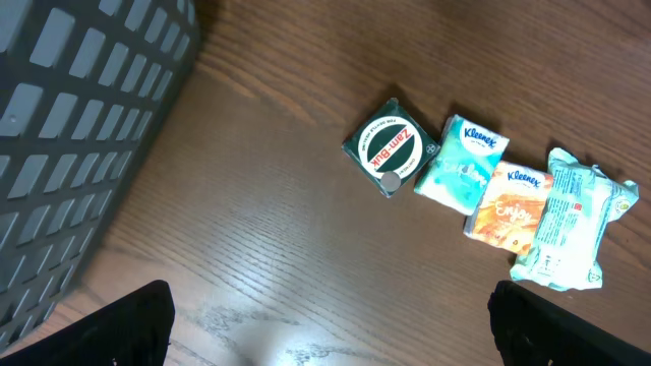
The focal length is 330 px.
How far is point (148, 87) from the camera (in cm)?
24.0
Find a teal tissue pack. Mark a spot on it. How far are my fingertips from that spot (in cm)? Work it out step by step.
Where the fingertips would meet: at (324, 300), depth ≈ 9.5 cm
Teal tissue pack: at (453, 183), depth ≈ 28.0 cm
Ahead = object depth − fingertip depth = 28.0 − 9.5 = 18.5 cm
Right of the fingertips ≈ 10.7 cm
Down from the fingertips ≈ -3.4 cm
Total distance = √(ahead² + right² + down²) = √(18.5² + 10.7² + (-3.4)²) = 21.6 cm
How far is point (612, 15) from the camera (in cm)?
30.0
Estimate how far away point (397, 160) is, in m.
0.284
